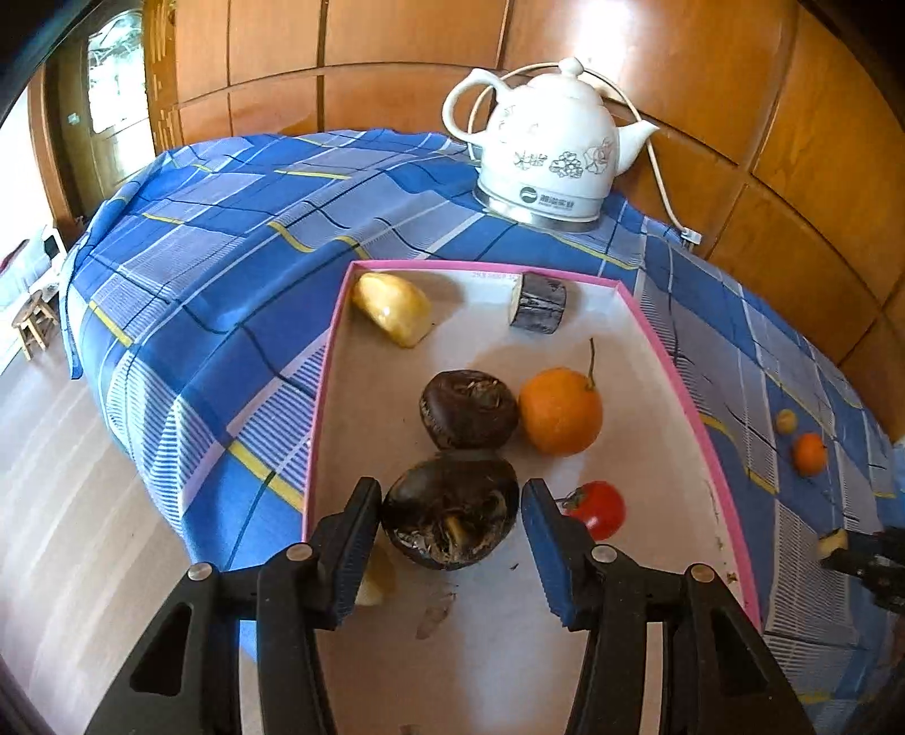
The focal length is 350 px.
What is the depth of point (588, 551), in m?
0.07
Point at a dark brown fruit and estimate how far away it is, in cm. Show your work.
Position in the image: (468, 409)
Edge pixels: (420, 410), (518, 409)
Span in pixels = √((518 − 420)² + (410 − 409)²) = 98 px
Actual span ≈ 4.4 cm
Depth = focal length × actual span / span in pixels = 350 × 4.4 / 98 = 15.7 cm
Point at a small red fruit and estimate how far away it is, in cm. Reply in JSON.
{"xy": [601, 509], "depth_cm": 12.7}
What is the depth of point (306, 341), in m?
0.19
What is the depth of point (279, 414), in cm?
16.4
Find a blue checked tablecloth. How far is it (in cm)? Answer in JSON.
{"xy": [227, 255], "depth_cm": 22.3}
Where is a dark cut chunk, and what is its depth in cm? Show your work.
Position in the image: (541, 303)
Edge pixels: (512, 298), (565, 310)
Span in pixels = √((565 − 512)² + (310 − 298)²) = 54 px
Actual span ≈ 3.2 cm
Depth = focal length × actual span / span in pixels = 350 × 3.2 / 54 = 20.7 cm
